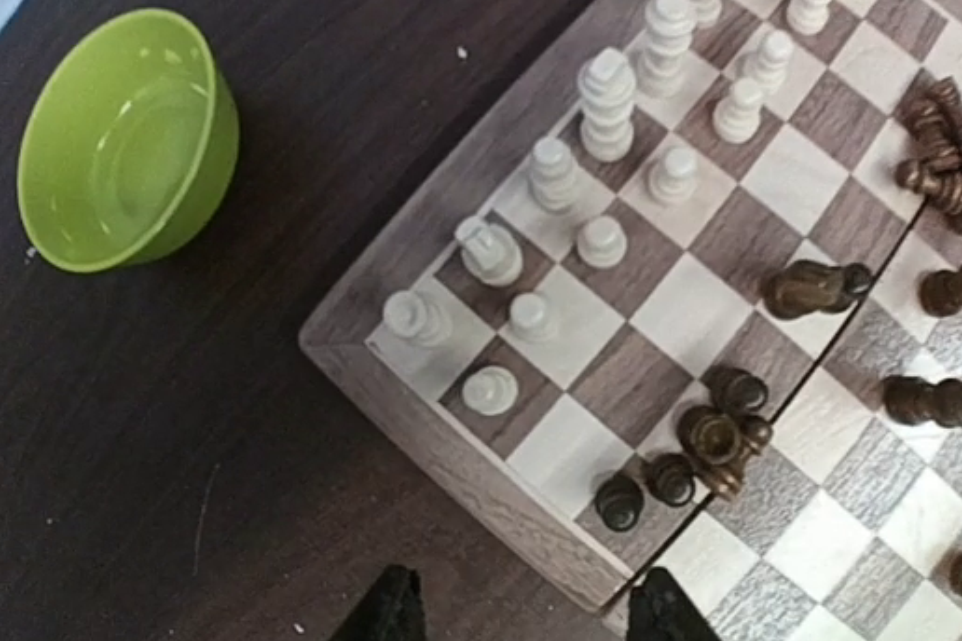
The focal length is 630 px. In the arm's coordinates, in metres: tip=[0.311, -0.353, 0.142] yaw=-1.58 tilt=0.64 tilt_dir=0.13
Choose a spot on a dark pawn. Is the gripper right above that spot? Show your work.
Dark pawn: pixel (948, 291)
Going straight down, the gripper lands at: (561, 499)
Gap right in the image ≈ 0.130 m
Gap up in the image ≈ 0.062 m
Image right, in the arm's axes = (cos(yaw), sin(yaw)) = (cos(-1.58), sin(-1.58)) = (-0.009, -1.000)
Image up, in the arm's axes = (-sin(yaw), cos(yaw)) = (1.000, -0.009)
Move = gap right × image right + gap up × image up = 0.130 × (-0.009, -1.000) + 0.062 × (1.000, -0.009) = (0.061, -0.131) m
Target = tip + move = (0.311, -0.353) + (0.061, -0.131) = (0.372, -0.484) m
Distance to move = √(0.061² + (-0.131)²) = 0.145 m
Lined up (within 0.02 m)? 0.145 ≥ 0.02, so no
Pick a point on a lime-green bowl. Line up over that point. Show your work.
Lime-green bowl: pixel (127, 155)
Going straight down, the gripper lands at: (561, 499)
Gap right in the image ≈ -0.199 m
Gap up in the image ≈ 0.137 m
Image right, in the arm's axes = (cos(yaw), sin(yaw)) = (cos(-1.58), sin(-1.58)) = (-0.009, -1.000)
Image up, in the arm's axes = (-sin(yaw), cos(yaw)) = (1.000, -0.009)
Move = gap right × image right + gap up × image up = -0.199 × (-0.009, -1.000) + 0.137 × (1.000, -0.009) = (0.139, 0.198) m
Target = tip + move = (0.311, -0.353) + (0.139, 0.198) = (0.450, -0.155) m
Distance to move = √(0.139² + 0.198²) = 0.242 m
Lined up before moving (within 0.02 m)? 0.242 ≥ 0.02, so no
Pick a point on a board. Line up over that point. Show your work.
Board: pixel (849, 496)
Going straight down, the gripper lands at: (561, 499)
Gap right in the image ≈ 0.098 m
Gap up in the image ≈ -0.004 m
Image right, in the arm's axes = (cos(yaw), sin(yaw)) = (cos(-1.58), sin(-1.58)) = (-0.009, -1.000)
Image up, in the arm's axes = (-sin(yaw), cos(yaw)) = (1.000, -0.009)
Move = gap right × image right + gap up × image up = 0.098 × (-0.009, -1.000) + (-0.004) × (1.000, -0.009) = (-0.005, -0.098) m
Target = tip + move = (0.311, -0.353) + (-0.005, -0.098) = (0.306, -0.451) m
Distance to move = √((-0.005)² + (-0.098)²) = 0.098 m
Lined up before moving (within 0.02 m)? 0.098 ≥ 0.02, so no
